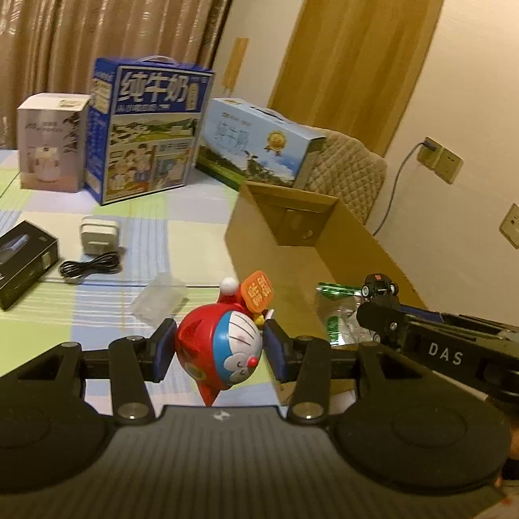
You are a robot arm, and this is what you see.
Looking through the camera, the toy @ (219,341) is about 0.129 m away.
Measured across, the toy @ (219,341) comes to 0.039 m.
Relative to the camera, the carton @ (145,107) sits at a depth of 0.482 m.
